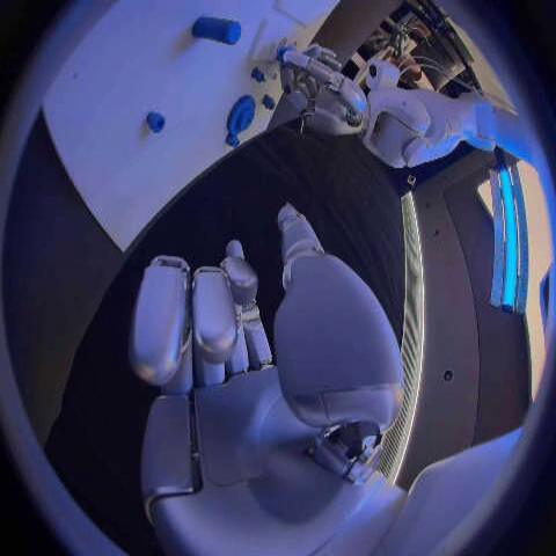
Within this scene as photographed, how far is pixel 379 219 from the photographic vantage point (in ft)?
4.160

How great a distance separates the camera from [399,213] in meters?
1.685

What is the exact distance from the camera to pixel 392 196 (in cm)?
169.0

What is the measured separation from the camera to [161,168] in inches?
5.94

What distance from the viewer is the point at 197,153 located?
198 mm

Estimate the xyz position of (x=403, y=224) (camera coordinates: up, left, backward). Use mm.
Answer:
(592, -1843, -1702)

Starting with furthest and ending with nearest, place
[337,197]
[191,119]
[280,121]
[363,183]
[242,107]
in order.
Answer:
[363,183]
[337,197]
[280,121]
[242,107]
[191,119]

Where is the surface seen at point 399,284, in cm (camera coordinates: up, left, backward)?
(-6.5, -123.6, -124.0)

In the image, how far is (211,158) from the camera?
0.242 m

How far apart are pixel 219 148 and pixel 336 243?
0.803 metres

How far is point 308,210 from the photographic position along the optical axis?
82.7 cm

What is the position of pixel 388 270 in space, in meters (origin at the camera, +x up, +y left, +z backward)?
(0.041, -1.025, -1.167)

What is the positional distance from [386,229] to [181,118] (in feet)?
5.684

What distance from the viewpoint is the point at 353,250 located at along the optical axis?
3.142ft

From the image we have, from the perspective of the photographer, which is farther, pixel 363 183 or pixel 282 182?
pixel 363 183

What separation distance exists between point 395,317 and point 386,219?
83.4 centimetres

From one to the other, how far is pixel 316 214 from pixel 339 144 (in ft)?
3.117

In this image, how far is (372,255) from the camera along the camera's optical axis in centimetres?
106.7

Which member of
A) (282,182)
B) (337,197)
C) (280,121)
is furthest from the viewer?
(337,197)

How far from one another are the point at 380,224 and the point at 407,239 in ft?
2.674

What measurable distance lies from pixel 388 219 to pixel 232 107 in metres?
1.834

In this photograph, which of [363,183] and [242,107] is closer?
[242,107]

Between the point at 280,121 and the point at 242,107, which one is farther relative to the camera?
the point at 280,121
